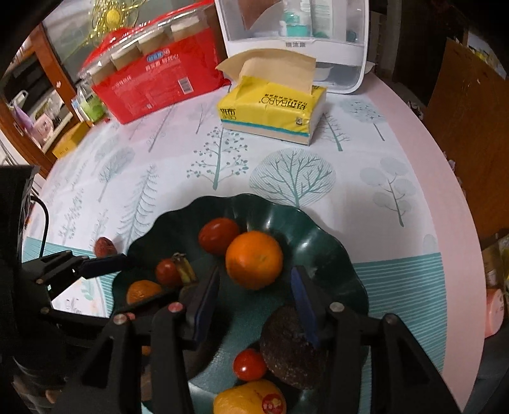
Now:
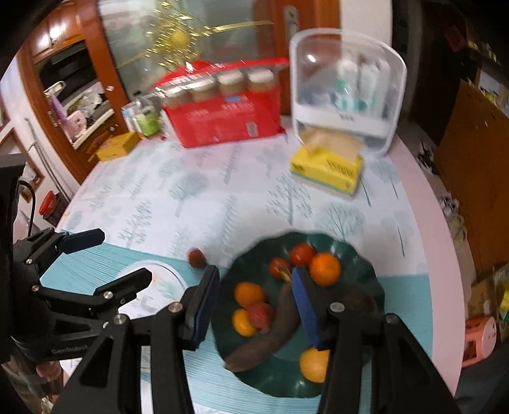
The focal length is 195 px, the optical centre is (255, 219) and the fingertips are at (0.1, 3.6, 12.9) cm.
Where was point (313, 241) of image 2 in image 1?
[237, 212]
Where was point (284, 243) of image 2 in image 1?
[197, 218]
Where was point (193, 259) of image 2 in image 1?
[98, 250]
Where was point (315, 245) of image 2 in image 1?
[241, 218]
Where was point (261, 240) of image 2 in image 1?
[161, 215]
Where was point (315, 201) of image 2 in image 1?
[254, 152]
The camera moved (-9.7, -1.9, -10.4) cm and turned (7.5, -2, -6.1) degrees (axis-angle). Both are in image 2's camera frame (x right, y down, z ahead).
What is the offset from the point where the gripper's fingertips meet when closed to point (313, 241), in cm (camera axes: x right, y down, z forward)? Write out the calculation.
In image 1: (237, 212)
Lens distortion: small
Without the rotation = (237, 212) rotated by (-7.5, 2, 6.1) degrees = (243, 236)
Parallax in x = 243 - 313 = -70 px
Pixels from centre = 243 - 255 = -12 px
Depth = (focal length × move right - pixels from centre × move ahead) / parallax = (195 × (-9.7) - (-12) × (-10.4)) / (-70) = (-1891.5 - 124.8) / (-70) = -2016.3 / (-70) = 28.8 cm
Right of the camera ≈ 8.9 cm
Down from the camera ≈ 3.5 cm
From the fingertips = (right, down, depth) - fingertips = (8.9, 3.5, 28.8) - (0.1, 3.6, 12.9) = (8.8, -0.1, 15.9) cm
Between the fingers? no
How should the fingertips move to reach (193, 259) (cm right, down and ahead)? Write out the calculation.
In image 1: (98, 250)
Lens distortion: too large to triangulate
Depth by eye ≈ 28.6 cm
Right of the camera ≈ -9.6 cm
Down from the camera ≈ 6.2 cm
From the fingertips = (right, down, depth) - fingertips = (-9.6, 6.2, 28.6) - (0.1, 3.6, 12.9) = (-9.7, 2.6, 15.7) cm
Between the fingers? no
